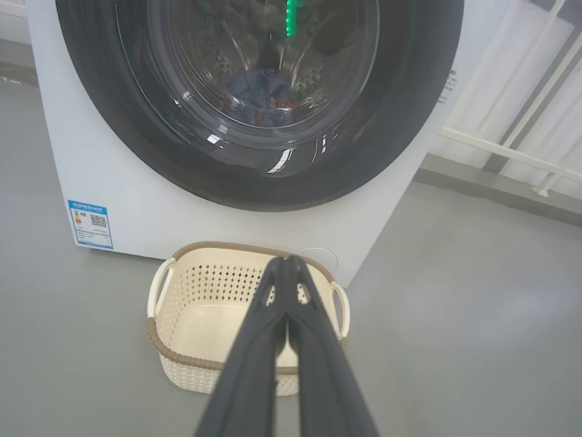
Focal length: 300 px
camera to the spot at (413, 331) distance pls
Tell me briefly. I'd say 64.8 centimetres.
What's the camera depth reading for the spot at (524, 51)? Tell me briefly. It's 115.3 centimetres away.
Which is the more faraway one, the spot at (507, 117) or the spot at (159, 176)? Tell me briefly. My answer is the spot at (507, 117).
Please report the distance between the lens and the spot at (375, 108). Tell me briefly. I'd say 39.0 centimetres.
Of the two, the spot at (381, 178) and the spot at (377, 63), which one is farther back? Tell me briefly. I'd go with the spot at (381, 178).
